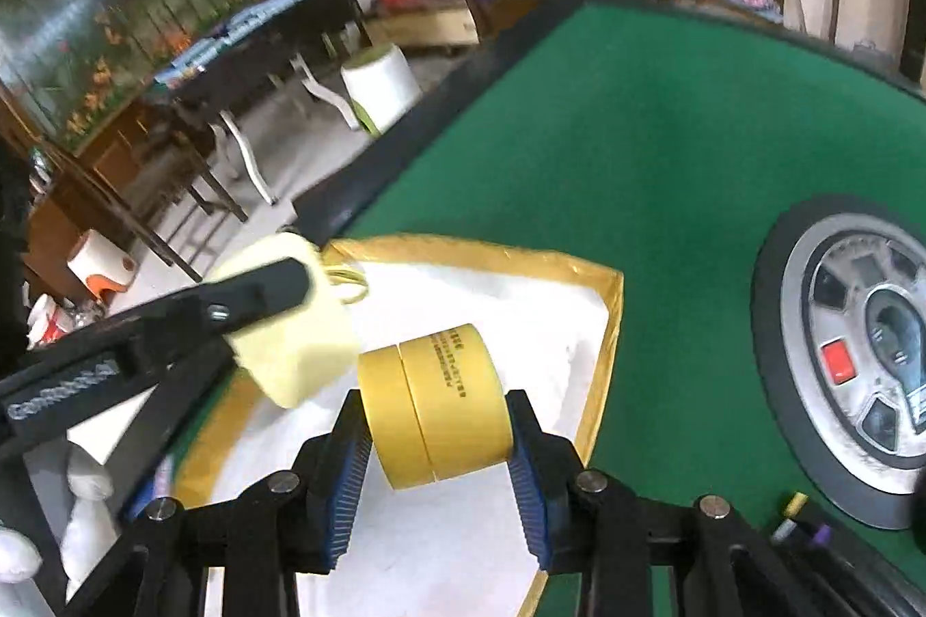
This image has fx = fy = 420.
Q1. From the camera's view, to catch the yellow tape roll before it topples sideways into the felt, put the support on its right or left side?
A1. right

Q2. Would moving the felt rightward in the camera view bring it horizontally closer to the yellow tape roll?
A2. no

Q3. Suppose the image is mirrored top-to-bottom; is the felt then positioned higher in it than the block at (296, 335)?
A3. no

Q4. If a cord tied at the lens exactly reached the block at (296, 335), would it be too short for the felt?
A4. yes

